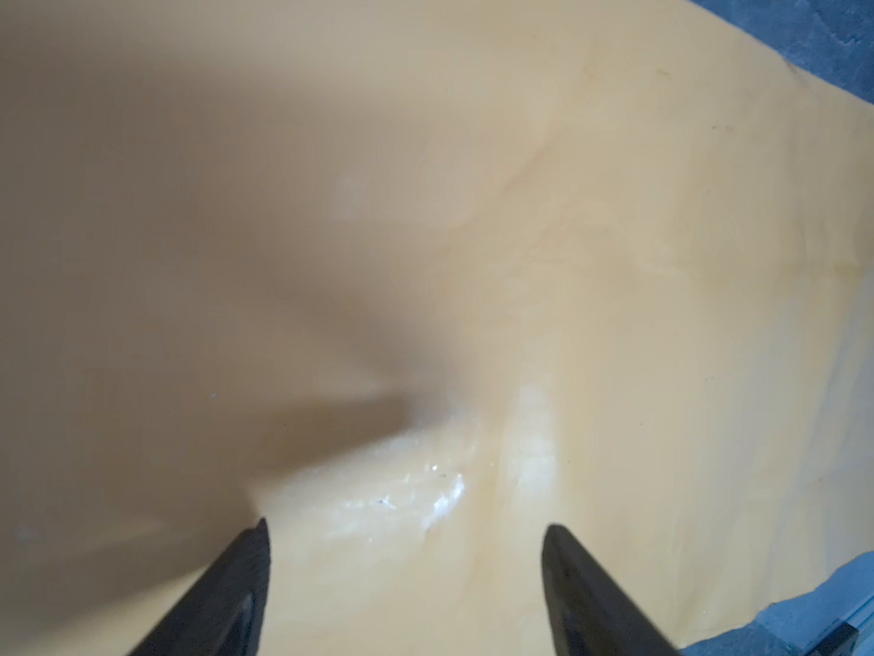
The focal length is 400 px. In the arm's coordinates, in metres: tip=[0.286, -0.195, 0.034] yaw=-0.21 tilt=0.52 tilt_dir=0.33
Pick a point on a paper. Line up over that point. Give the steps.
Paper: pixel (414, 267)
Going straight down, the gripper lands at: (357, 501)
Gap right in the image ≈ 0.016 m
Gap up in the image ≈ 0.062 m
Image right, in the arm's axes = (cos(yaw), sin(yaw)) = (cos(-0.21), sin(-0.21)) = (0.978, -0.208)
Image up, in the arm's axes = (-sin(yaw), cos(yaw)) = (0.208, 0.978)
Move = gap right · image right + gap up · image up = 0.016 · (0.978, -0.208) + 0.062 · (0.208, 0.978) = (0.029, 0.057) m
Goal = tip + move = (0.286, -0.195) + (0.029, 0.057) = (0.315, -0.138) m
Distance to move = √(0.029² + 0.057²) = 0.064 m
Lined up already (within 0.02 m)? 0.064 ≥ 0.02, so no
